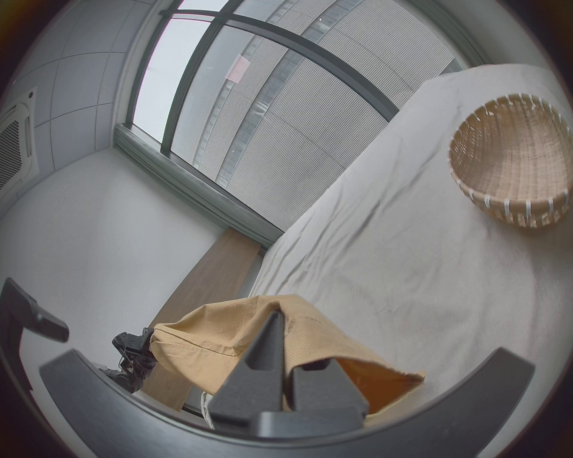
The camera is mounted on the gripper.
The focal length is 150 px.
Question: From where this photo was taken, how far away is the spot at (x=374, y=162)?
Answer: 26.1in

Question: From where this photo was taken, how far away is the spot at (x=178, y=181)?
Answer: 52.0in

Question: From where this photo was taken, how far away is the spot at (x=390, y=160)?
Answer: 20.7in

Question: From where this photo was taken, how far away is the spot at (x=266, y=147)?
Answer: 48.2in

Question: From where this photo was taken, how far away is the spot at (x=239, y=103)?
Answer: 41.1in

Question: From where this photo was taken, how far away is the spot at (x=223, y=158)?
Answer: 53.0in

